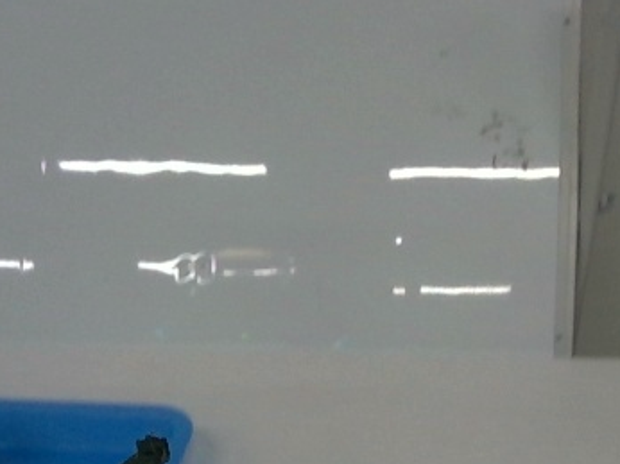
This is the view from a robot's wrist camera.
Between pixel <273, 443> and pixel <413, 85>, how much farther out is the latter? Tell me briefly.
Around 14 centimeters deeper.
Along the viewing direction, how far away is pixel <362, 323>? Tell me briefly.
The depth is 71 centimeters.
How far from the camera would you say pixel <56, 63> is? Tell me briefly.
The camera is 74 centimeters from pixel <56, 63>.
